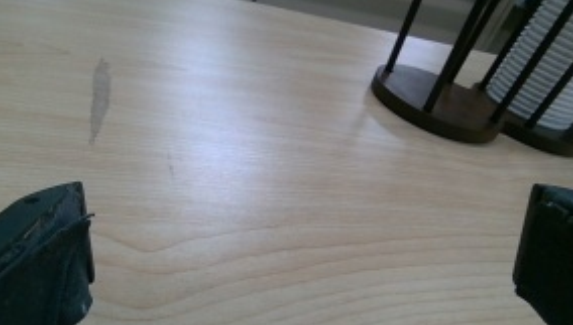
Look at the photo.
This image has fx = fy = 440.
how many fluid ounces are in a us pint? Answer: there are 16 us fluid ounces in a us pint.
Roughly how far is the spot at (384, 43) from the spot at (428, 21) in the actual scene? Roughly is fine. Answer: The spot at (384, 43) and the spot at (428, 21) are 1416 millimetres apart.
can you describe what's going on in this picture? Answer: it's a close view of a pale surface with wavy grain and a greyish mark on the left. at the top right there's a dark holder with upright bars and a stack of white ridged things, maybe cups. two dark gripper fingers poke in from the left and right edges.
Assess if the holder at (446, 105) is at a larger distance from the camera than the spot at (384, 43). Answer: no
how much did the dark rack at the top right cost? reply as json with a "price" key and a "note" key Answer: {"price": null, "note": "can't tell the price from a photo"}
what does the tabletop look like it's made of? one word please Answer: wood
What's the z-distance of the spot at (81, 33) from the camera? Roughly is fine. Answer: The spot at (81, 33) has a depth from the camera of 284 millimetres.
